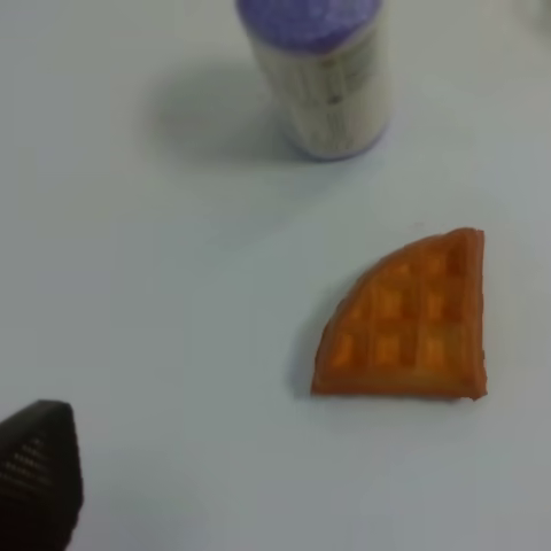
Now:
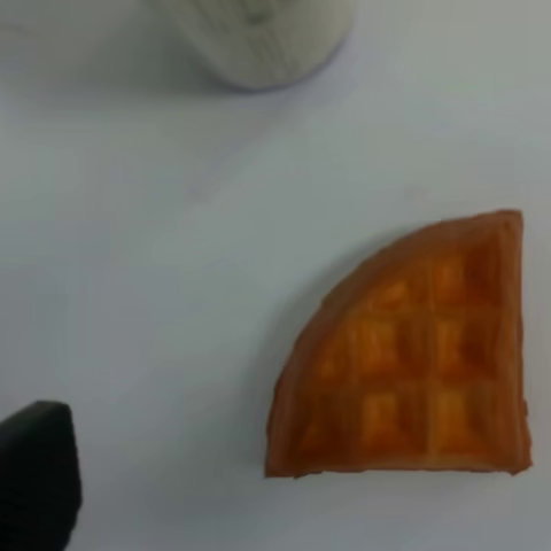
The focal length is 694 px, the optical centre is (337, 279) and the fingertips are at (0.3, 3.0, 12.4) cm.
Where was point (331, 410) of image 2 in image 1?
[355, 341]
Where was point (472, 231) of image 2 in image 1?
[450, 237]
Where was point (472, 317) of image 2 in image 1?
[449, 288]
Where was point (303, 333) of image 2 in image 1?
[342, 297]
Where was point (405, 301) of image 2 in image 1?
[407, 275]
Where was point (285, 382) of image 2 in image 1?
[328, 328]
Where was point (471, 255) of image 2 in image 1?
[450, 252]
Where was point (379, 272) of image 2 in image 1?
[392, 259]
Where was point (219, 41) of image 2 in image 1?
[311, 115]
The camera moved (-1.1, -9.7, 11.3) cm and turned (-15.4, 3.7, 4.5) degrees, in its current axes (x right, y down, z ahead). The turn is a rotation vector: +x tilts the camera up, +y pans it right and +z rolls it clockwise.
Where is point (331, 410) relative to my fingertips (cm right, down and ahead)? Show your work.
Same point in image 1: (355, 341)
Lens distortion: small
With the camera's turn undone = (355, 341) rotated by (15.4, -3.7, -4.5) degrees = (307, 153)
Parallax in y = 153 - 410 = -257 px
Pixels from centre = 153 - 279 = -126 px
Depth = (focal length × move down - pixels from centre × move ahead) / parallax = (694 × (-9.7) - (-126) × 11.3) / (-257) = (-6731.8 - (-1423.8)) / (-257) = -5308 / (-257) = 20.7 cm
Right of the camera = (x - centre x) × depth / focal length = (331 - 337) × 20.7 / 694 = -0.2 cm
Down from the camera = (y - centre y) × depth / focal length = (410 - 279) × 20.7 / 694 = 3.9 cm
Offset = (right, down, depth) - fingertips = (-0.2, 3.9, 20.7) - (0.3, 3.0, 12.4) = (-0.5, 0.9, 8.3) cm
Is that point where the fingertips would close? no
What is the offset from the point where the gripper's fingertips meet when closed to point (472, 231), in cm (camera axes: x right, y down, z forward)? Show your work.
Same point in image 1: (450, 237)
Lens distortion: small
With the camera's turn undone = (450, 237) rotated by (15.4, -3.7, -4.5) degrees = (398, 36)
Parallax in y = 36 - 231 = -195 px
Pixels from centre = 36 - 279 = -243 px
Depth = (focal length × move down - pixels from centre × move ahead) / parallax = (694 × (-9.7) - (-243) × 11.3) / (-195) = (-6731.8 - (-2745.9)) / (-195) = -3985.9 / (-195) = 20.4 cm
Right of the camera = (x - centre x) × depth / focal length = (472 - 337) × 20.4 / 694 = 4.0 cm
Down from the camera = (y - centre y) × depth / focal length = (231 - 279) × 20.4 / 694 = -1.4 cm
Offset = (right, down, depth) - fingertips = (4.0, -1.4, 20.4) - (0.3, 3.0, 12.4) = (3.7, -4.4, 8.0) cm
Is that point where the fingertips would close? no
